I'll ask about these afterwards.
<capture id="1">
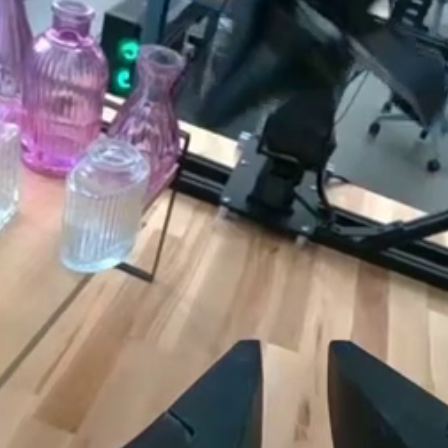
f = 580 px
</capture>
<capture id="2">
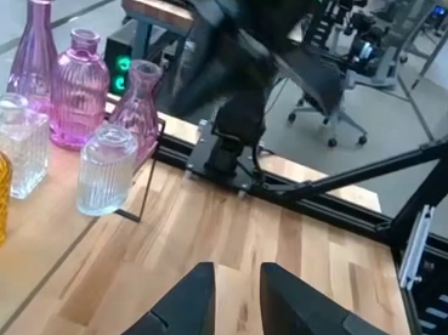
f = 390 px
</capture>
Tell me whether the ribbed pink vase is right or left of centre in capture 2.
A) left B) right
A) left
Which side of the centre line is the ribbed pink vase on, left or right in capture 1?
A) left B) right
A) left
